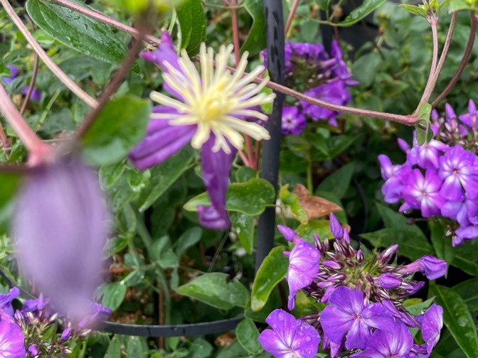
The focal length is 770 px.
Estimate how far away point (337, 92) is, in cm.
65.9
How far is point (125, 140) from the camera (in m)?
0.27
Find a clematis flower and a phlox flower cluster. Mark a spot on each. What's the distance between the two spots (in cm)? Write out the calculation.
Clematis flower: at (203, 117), depth ~ 29.9 cm
Phlox flower cluster: at (314, 83), depth ~ 65.8 cm
Difference in the image plane ~ 6.9 cm
Depth difference = 65.8 - 29.9 = 35.9 cm
Straight-line distance = sqrt(difference in the image plane**2 + depth difference**2) = sqrt(6.9**2 + 35.9**2) = 36.6 cm
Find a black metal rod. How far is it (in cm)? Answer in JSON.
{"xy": [272, 45], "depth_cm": 44.2}
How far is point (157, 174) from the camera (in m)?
0.55
